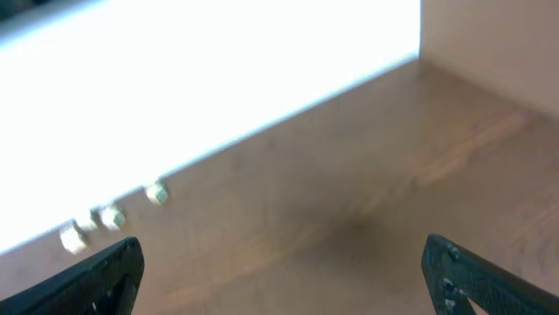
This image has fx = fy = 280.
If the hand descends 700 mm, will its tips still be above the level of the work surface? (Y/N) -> N
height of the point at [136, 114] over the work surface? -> It's 155 mm up.
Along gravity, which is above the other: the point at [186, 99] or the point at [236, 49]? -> The point at [236, 49] is higher.
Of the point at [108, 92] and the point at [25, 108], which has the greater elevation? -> The point at [25, 108] is higher.
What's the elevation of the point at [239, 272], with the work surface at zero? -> Its height is 0 mm.
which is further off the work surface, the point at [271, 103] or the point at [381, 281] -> The point at [271, 103] is higher.
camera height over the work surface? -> It's 419 mm up.
